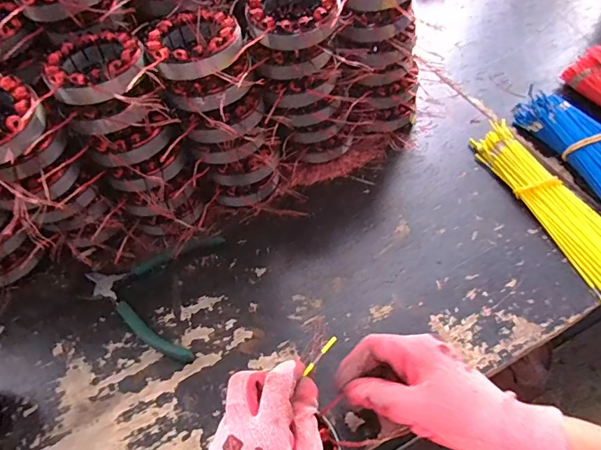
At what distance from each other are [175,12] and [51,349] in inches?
13.80

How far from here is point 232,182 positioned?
1.547 ft

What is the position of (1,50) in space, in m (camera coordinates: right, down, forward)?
(-0.277, -0.162, 0.403)

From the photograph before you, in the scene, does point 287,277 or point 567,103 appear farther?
point 567,103

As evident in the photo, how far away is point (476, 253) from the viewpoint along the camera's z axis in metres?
0.45

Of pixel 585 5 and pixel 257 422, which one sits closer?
pixel 257 422

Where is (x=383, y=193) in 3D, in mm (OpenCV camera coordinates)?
(95, -37, 506)

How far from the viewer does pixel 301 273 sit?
1.487 ft

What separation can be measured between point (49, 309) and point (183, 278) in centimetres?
14.0

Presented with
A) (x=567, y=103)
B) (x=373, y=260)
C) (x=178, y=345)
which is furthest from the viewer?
(x=567, y=103)

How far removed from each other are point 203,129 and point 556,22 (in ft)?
1.91

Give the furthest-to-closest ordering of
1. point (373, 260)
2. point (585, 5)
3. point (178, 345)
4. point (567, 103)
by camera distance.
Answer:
1. point (585, 5)
2. point (567, 103)
3. point (373, 260)
4. point (178, 345)

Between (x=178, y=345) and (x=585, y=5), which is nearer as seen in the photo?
(x=178, y=345)

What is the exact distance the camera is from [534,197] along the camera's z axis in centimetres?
46.7

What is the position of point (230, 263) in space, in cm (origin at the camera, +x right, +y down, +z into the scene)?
(-7.5, 4.2, 46.8)

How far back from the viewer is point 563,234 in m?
0.45

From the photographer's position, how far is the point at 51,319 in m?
0.44

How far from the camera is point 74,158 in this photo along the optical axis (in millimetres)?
414

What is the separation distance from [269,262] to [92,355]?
0.631 feet

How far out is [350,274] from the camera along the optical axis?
450 millimetres

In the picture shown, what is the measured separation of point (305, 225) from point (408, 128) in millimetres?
196

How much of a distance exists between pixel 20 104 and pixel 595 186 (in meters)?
0.56

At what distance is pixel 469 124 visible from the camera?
55.8 cm
